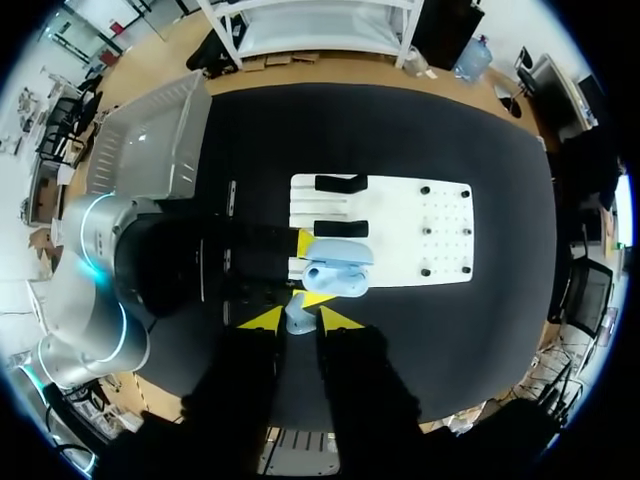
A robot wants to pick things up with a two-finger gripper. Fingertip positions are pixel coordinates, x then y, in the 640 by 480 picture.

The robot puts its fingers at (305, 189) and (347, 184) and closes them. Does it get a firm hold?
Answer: No

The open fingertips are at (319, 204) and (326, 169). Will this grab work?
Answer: Yes

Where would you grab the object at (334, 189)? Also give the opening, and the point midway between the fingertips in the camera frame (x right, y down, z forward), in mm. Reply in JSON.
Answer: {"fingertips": [[339, 202], [340, 173]], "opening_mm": 41, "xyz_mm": [44, -63, 286]}

